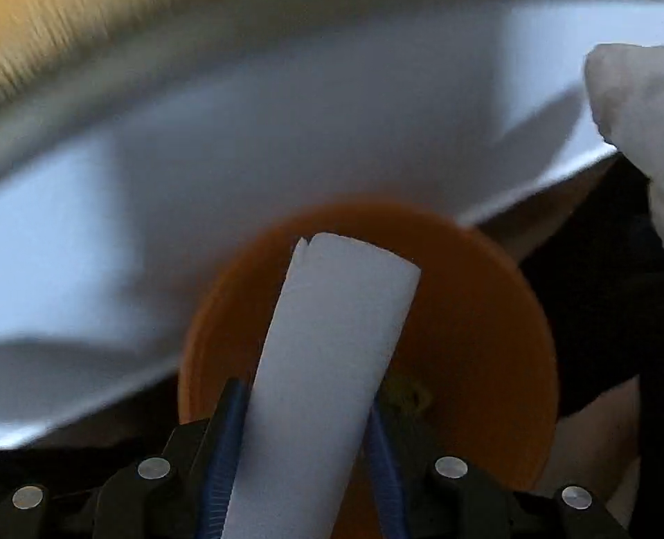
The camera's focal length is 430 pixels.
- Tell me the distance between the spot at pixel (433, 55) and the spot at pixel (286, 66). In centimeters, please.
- I get 8.7 centimeters.
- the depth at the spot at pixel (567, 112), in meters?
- 0.354 meters, roughly.
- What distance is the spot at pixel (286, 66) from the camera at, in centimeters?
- 16.9 centimeters, roughly.
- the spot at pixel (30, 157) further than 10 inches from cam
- No.
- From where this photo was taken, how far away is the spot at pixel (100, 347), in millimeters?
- The depth is 280 millimeters.
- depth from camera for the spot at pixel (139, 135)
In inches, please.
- Maybe 6.2 inches.
